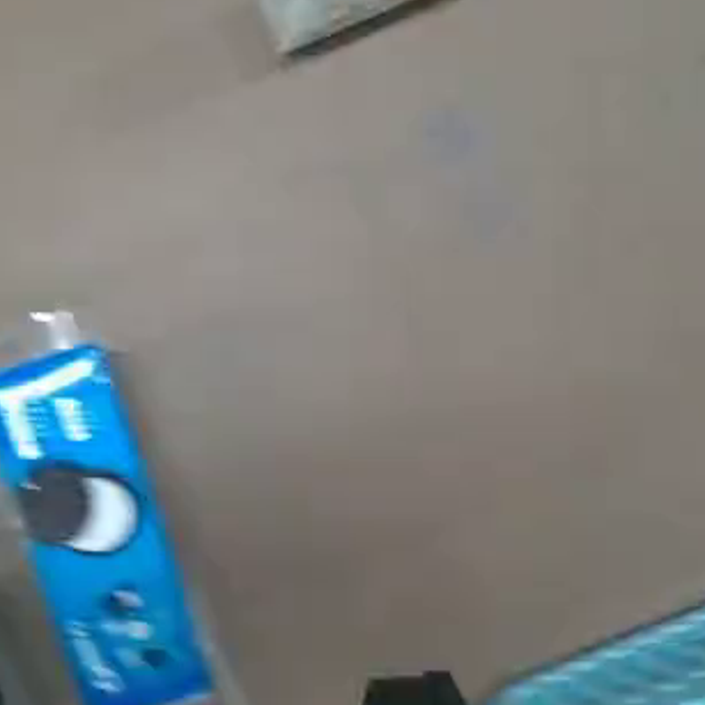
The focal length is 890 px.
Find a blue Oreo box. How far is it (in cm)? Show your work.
Pixel: (109, 575)
Edges: (31, 556), (160, 514)
Span in pixels = sqrt((160 - 31)^2 + (556 - 514)^2) = 136 px
Physical span ≈ 6.4 cm
Depth = focal length * physical span / span in pixels = 890 * 6.4 / 136 = 41.9 cm
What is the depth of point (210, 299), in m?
0.495
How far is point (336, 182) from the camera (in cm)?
49.4
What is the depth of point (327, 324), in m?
0.499
